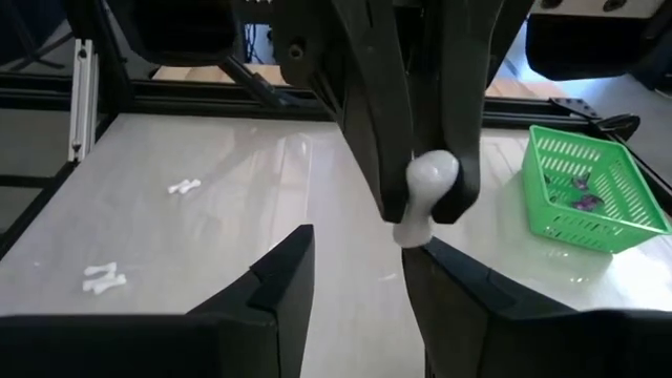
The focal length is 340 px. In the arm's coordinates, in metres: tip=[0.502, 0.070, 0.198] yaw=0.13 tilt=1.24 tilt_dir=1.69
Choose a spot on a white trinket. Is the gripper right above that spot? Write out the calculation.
White trinket: at (422, 194)
Where the gripper would land: (366, 243)
Offset right in the image ≈ 0.004 m
Offset up in the image ≈ -0.025 m, after correcting for the viewing angle (in raw pixels, the point is above the landing spot)
Image right, in the arm's axes = (cos(yaw), sin(yaw)) = (cos(0.13), sin(0.13)) = (0.992, 0.130)
Image up, in the arm's axes = (-sin(yaw), cos(yaw)) = (-0.130, 0.992)
Move = offset right × image right + offset up × image up = 0.004 × (0.992, 0.130) + (-0.025) × (-0.130, 0.992) = (0.007, -0.024) m
New position = tip + move = (0.502, 0.070) + (0.007, -0.024) = (0.509, 0.046) m
Distance to move = √(0.007² + (-0.024)²) = 0.025 m
Lined up (within 0.02 m)? 0.025 ≥ 0.02, so no
